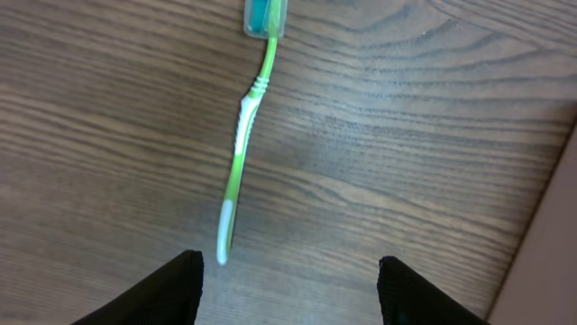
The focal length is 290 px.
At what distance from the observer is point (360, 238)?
0.708ft

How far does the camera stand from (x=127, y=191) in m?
0.20

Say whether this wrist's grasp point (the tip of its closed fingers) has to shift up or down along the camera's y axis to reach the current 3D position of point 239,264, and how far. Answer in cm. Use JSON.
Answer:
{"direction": "down", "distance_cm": 4.1}

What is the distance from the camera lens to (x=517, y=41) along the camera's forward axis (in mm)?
193

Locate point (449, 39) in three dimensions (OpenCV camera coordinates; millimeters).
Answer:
(106, -82, 192)

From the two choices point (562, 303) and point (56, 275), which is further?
point (56, 275)

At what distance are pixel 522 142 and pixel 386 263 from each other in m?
0.18

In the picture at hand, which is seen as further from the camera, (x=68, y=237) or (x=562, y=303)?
(x=68, y=237)

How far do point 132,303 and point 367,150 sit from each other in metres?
0.17

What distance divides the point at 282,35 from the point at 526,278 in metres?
0.24

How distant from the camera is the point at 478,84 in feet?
0.65

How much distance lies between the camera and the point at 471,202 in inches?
8.38

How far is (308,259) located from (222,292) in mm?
71

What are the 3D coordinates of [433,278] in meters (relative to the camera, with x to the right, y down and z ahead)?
(0.111, 0.088, 0.224)

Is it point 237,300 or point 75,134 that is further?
point 237,300

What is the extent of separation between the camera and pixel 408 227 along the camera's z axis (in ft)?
0.71

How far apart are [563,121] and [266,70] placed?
21.0 cm

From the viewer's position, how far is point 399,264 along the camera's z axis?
0.08m

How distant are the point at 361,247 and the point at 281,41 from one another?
0.509ft

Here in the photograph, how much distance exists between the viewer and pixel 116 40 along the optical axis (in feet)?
0.61

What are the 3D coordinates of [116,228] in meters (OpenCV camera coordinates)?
(-0.124, 0.047, 0.209)

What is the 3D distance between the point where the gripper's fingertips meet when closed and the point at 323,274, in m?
0.14

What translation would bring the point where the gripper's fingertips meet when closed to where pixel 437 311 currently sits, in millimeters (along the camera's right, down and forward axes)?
(32, -3, -36)

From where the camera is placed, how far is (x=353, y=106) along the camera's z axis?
7.80 inches

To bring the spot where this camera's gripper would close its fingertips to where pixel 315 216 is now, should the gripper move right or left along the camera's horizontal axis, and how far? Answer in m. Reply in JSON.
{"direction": "right", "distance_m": 0.021}
